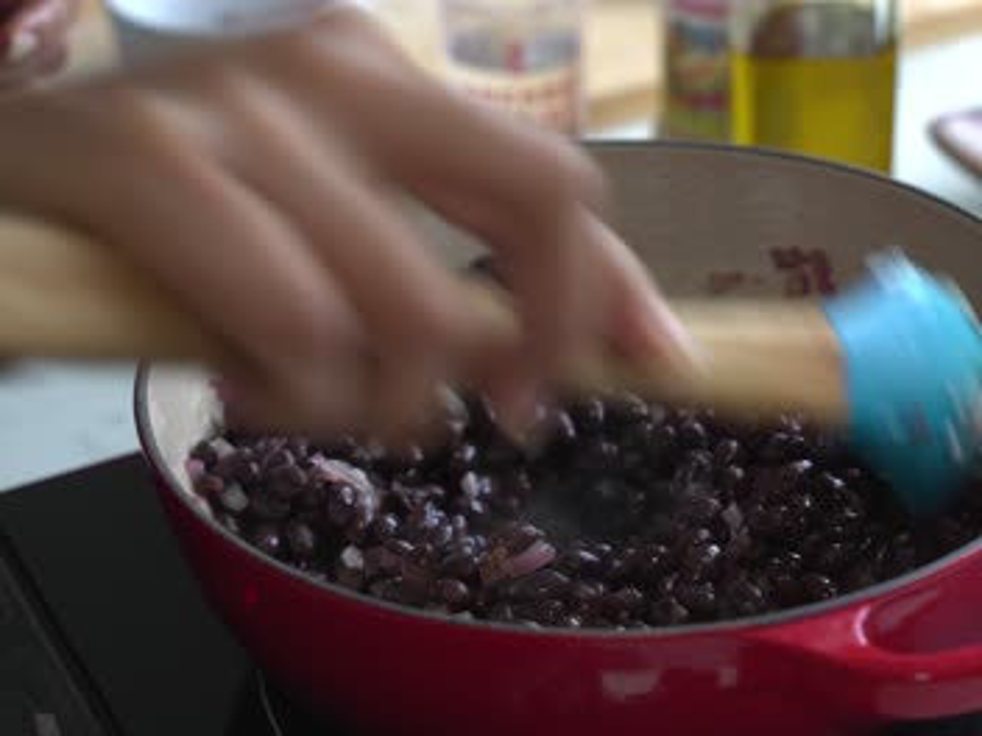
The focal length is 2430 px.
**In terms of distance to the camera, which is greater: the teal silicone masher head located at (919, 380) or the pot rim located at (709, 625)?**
the teal silicone masher head

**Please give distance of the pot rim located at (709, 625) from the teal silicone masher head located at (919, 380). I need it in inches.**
4.7 in

